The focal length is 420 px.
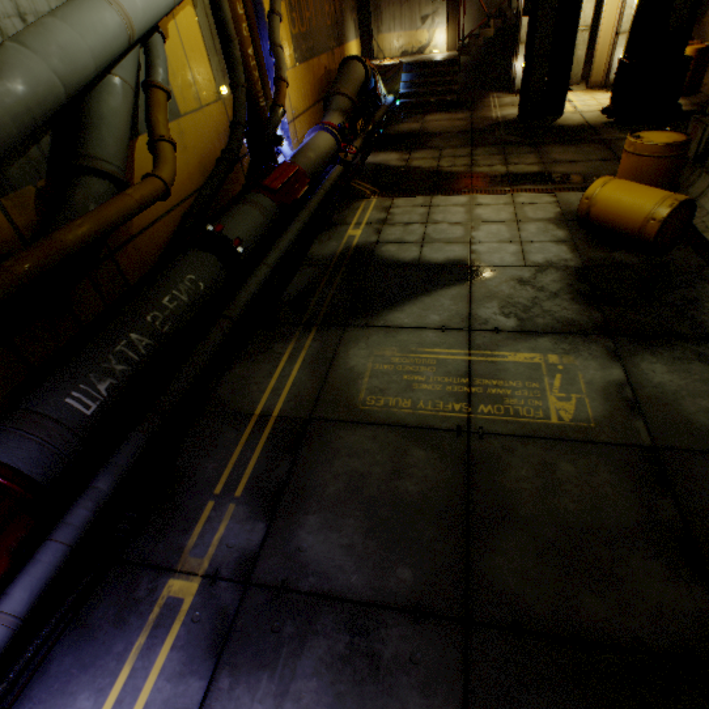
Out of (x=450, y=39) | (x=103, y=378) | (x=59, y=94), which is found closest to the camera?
(x=59, y=94)

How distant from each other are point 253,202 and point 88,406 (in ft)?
13.8

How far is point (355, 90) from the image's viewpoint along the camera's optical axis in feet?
37.5

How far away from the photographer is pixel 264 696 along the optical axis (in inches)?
99.6

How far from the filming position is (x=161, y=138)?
16.2 ft

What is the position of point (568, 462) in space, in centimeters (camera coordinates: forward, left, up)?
(339, -176, -88)

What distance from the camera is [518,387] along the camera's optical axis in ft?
13.3

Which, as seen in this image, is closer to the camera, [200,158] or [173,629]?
[173,629]

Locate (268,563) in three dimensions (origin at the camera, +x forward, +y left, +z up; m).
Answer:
(3.11, 0.61, -1.51)

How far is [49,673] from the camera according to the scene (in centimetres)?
279

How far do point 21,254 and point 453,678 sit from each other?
13.9 ft

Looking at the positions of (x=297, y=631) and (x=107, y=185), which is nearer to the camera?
(x=297, y=631)

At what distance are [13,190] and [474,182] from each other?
7399 mm

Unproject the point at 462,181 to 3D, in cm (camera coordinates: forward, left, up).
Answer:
(851, -226, 361)

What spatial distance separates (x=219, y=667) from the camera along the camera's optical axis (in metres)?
2.67

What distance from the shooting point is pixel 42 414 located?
3526mm

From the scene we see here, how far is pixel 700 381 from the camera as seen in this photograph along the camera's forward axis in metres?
3.84

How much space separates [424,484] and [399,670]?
1.24m

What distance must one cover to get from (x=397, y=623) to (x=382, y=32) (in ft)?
65.4

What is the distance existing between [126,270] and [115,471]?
3.16 m

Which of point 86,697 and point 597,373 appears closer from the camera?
point 86,697

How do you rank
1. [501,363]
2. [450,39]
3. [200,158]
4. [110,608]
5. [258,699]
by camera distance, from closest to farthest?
[258,699] < [110,608] < [501,363] < [200,158] < [450,39]

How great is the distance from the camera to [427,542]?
3068 millimetres
